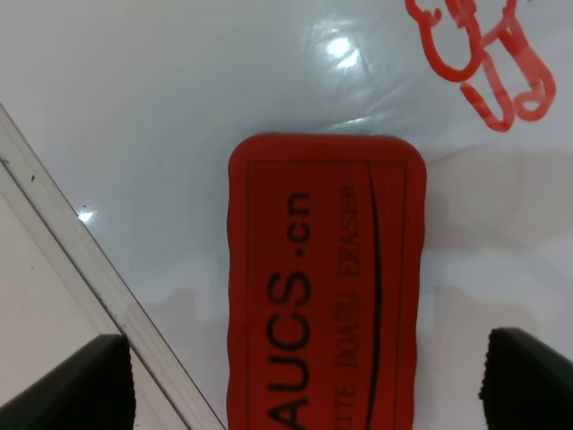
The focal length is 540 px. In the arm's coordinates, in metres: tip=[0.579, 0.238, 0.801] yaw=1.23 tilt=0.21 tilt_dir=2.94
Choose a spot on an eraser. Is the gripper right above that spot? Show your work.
Eraser: at (326, 279)
Going straight down, the gripper lands at: (306, 295)
Offset right in the picture ≈ 0.006 m
Offset up in the picture ≈ 0.005 m
Picture right, in the arm's axes = (cos(yaw), sin(yaw)) = (cos(1.23), sin(1.23)) = (0.334, 0.942)
Picture up, in the arm's axes = (-sin(yaw), cos(yaw)) = (-0.942, 0.334)
Move = offset right × picture right + offset up × picture up = 0.006 × (0.334, 0.942) + 0.005 × (-0.942, 0.334) = (-0.003, 0.007) m
New position = tip + move = (0.579, 0.238) + (-0.003, 0.007) = (0.576, 0.245) m
Distance to move = √((-0.003)² + 0.007²) = 0.008 m
Lined up (within 0.02 m)? 0.008 < 0.02, so yes
